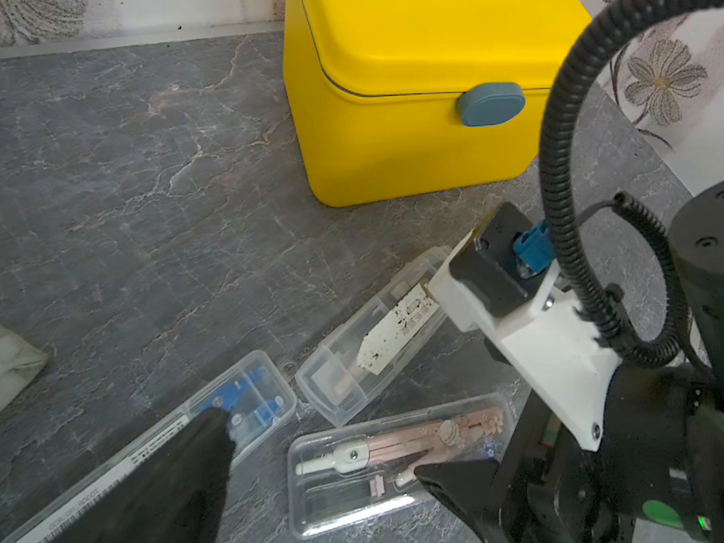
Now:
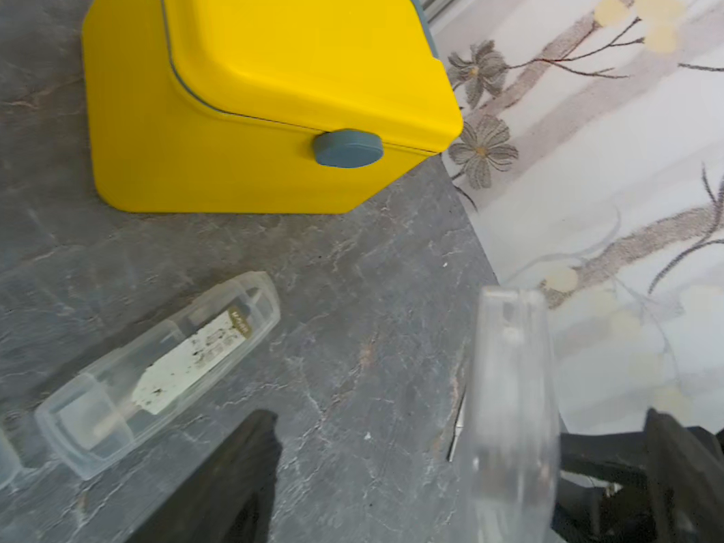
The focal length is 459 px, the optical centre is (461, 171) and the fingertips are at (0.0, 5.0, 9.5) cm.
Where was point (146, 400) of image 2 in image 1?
[368, 363]
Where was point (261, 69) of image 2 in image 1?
[391, 49]
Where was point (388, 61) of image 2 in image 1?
[512, 8]
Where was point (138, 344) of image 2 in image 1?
[357, 317]
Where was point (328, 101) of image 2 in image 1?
[458, 61]
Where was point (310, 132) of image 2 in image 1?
[451, 97]
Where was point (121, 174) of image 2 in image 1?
[323, 176]
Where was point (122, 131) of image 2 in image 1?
[315, 141]
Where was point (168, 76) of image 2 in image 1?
[323, 80]
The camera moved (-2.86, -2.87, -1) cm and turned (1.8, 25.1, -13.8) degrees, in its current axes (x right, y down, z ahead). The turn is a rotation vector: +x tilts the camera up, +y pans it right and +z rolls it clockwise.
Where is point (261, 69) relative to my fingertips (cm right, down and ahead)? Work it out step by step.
Match in image 1: (391, 49)
Lens distortion: small
Corrected for the turn = (391, 49) rotated by (-1.8, -25.1, 13.8) degrees = (196, 3)
Shift in y = 3 - 69 = -66 px
Pixels from centre = 3 - 171 = -168 px
Depth = (focal length * move down - pixels from centre * move ahead) / shift = (459 * (-2.87) - (-168) * (-1)) / (-66) = (-1317.33 - 168) / (-66) = -1485.33 / (-66) = 22.5 cm
Right of the camera: about -9.9 cm
Down from the camera: about -4.7 cm
Offset = (right, down, depth) - fingertips = (-9.9, -4.7, 22.5) - (0.0, 5.0, 9.5) = (-9.9, -9.7, 13.0) cm
Would closing now pinch that exact spot? no
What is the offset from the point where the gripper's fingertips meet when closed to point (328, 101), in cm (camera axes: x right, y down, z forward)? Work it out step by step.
Match in image 1: (458, 61)
Lens distortion: small
Corrected for the turn = (458, 61) rotated by (-1.8, -25.1, 13.8) degrees = (274, 44)
Shift in y = 44 - 101 = -57 px
Pixels from centre = 44 - 171 = -127 px
Depth = (focal length * move down - pixels from centre * move ahead) / shift = (459 * (-2.87) - (-127) * (-1)) / (-57) = (-1317.33 - 127) / (-57) = -1444.33 / (-57) = 25.3 cm
Right of the camera: about -7.4 cm
Down from the camera: about -3.6 cm
Offset = (right, down, depth) - fingertips = (-7.4, -3.6, 25.3) - (0.0, 5.0, 9.5) = (-7.4, -8.6, 15.8) cm
Would closing now pinch that exact spot? no
